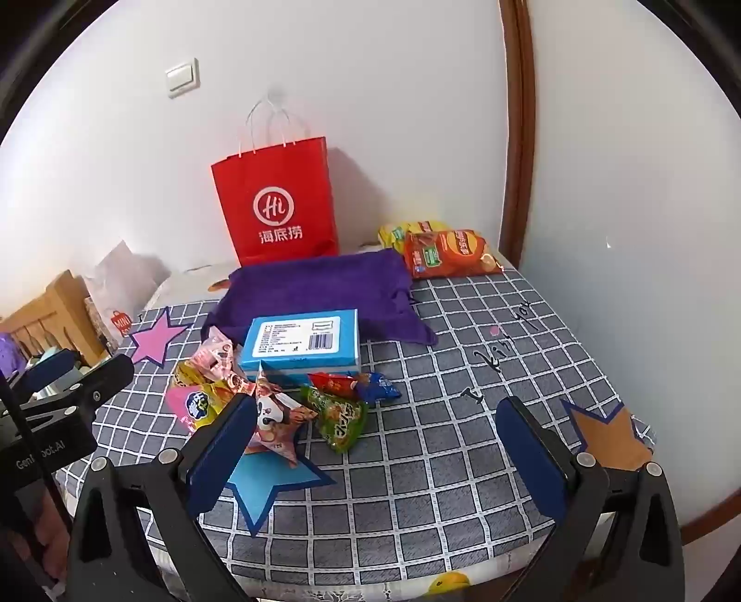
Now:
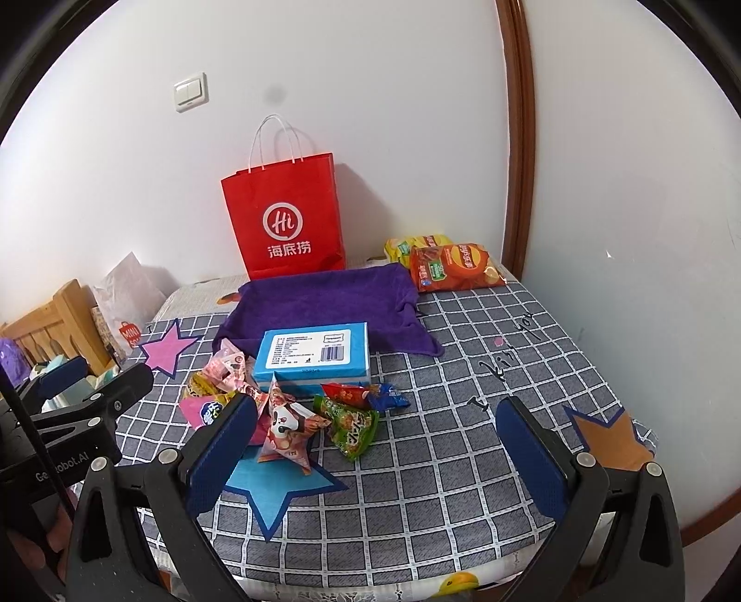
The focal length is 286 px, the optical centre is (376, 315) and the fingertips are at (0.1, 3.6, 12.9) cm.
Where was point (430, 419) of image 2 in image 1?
[422, 410]
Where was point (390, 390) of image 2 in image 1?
[380, 380]
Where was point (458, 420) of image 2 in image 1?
[451, 412]
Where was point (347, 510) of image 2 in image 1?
[334, 505]
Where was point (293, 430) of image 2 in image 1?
[278, 422]
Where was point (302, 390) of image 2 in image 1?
[289, 380]
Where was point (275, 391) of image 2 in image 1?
[261, 381]
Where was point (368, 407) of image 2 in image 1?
[357, 398]
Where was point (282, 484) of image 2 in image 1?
[268, 477]
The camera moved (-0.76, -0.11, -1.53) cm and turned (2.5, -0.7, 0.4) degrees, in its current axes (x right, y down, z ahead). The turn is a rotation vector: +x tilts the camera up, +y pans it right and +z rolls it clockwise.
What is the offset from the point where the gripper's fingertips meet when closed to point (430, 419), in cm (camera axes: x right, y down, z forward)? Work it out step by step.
Match in image 1: (422, 410)
Lens distortion: small
Without the rotation = (422, 410) rotated by (-2.5, 0.7, -0.4) degrees = (427, 424)
Parallax in y = 424 - 419 = 5 px, too small to triangulate
Depth ≈ 33.9 cm
Right of the camera ≈ 6.9 cm
Down from the camera ≈ 13.1 cm
Offset = (right, down, depth) - fingertips = (6.9, 13.1, 33.9) - (0.1, 3.6, 12.9) = (6.8, 9.5, 21.0) cm
Would the fingertips close on that exact spot? no
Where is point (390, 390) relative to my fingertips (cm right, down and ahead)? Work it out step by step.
Match in image 1: (380, 380)
Lens distortion: small
Without the rotation = (380, 380) rotated by (-2.5, 0.7, -0.4) degrees = (384, 393)
Parallax in x = 384 - 390 = -6 px, too small to triangulate
Depth ≈ 35.2 cm
Right of the camera ≈ 1.8 cm
Down from the camera ≈ 9.5 cm
Offset = (right, down, depth) - fingertips = (1.8, 9.5, 35.2) - (0.1, 3.6, 12.9) = (1.7, 5.9, 22.3) cm
Would the fingertips close on that exact spot? no
